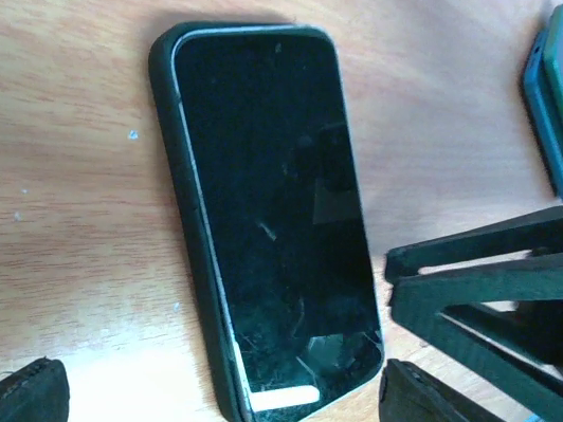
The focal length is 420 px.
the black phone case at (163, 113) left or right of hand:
left
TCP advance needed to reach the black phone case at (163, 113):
6.8 centimeters
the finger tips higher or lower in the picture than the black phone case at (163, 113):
lower
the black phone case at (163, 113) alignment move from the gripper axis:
left 2.1 centimeters, then up 4.9 centimeters
